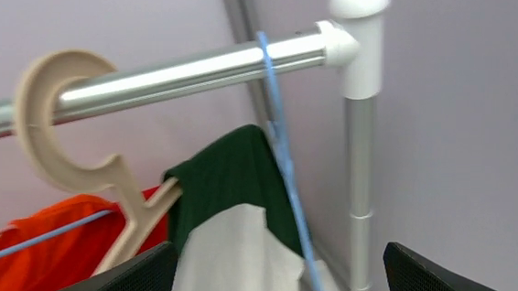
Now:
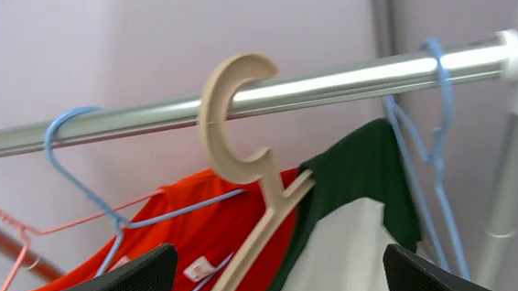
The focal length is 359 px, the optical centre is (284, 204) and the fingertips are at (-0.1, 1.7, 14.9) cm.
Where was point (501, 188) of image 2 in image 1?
[353, 171]
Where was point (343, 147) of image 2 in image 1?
[211, 153]
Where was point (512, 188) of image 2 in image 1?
[360, 169]
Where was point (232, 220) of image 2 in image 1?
[102, 244]
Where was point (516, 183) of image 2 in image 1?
[363, 164]
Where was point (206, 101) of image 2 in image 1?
[20, 101]
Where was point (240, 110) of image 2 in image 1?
[68, 111]
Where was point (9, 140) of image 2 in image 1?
out of view
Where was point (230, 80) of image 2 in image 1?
[50, 79]
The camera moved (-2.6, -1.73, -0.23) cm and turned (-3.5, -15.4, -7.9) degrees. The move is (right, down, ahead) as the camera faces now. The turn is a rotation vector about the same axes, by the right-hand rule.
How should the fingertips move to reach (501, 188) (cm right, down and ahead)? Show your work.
In image 1: (353, 171)
Lens distortion: small, but the parallax is too slight for a reliable depth
Estimated depth: about 24.4 cm
Right of the camera: about 15.0 cm
Down from the camera: about -1.1 cm
Offset = (right, down, depth) - fingertips = (15.0, -1.1, 24.4) - (-0.1, 1.7, 14.9) = (15.1, -2.8, 9.5) cm
Would the fingertips close on that exact spot? no
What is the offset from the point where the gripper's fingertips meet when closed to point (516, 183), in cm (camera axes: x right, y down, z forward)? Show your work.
In image 1: (363, 164)
Lens distortion: small, but the parallax is too slight for a reliable depth
Estimated depth: about 23.3 cm
Right of the camera: about 15.3 cm
Down from the camera: about -1.4 cm
Offset = (right, down, depth) - fingertips = (15.3, -1.4, 23.3) - (-0.1, 1.7, 14.9) = (15.4, -3.1, 8.4) cm
Would the fingertips close on that exact spot? no
